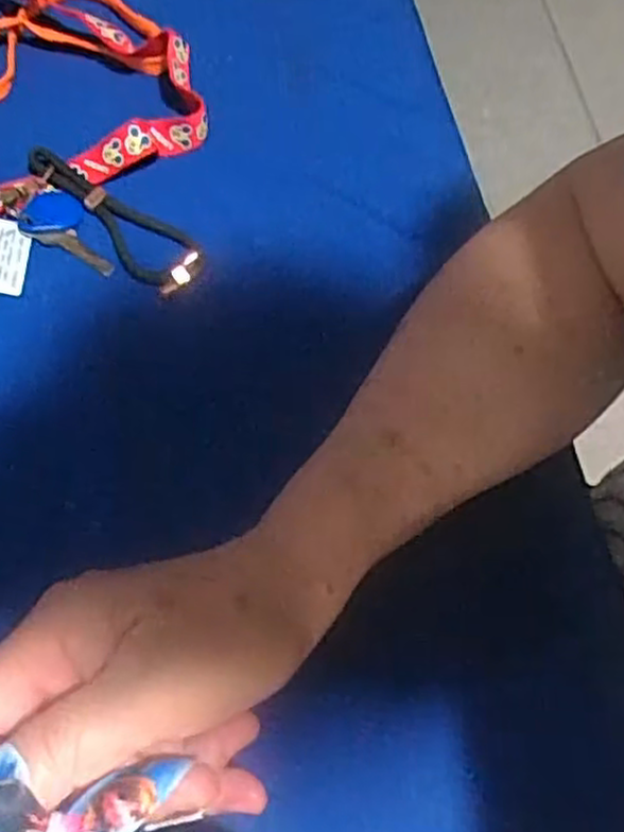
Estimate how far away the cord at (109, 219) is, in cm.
43.4
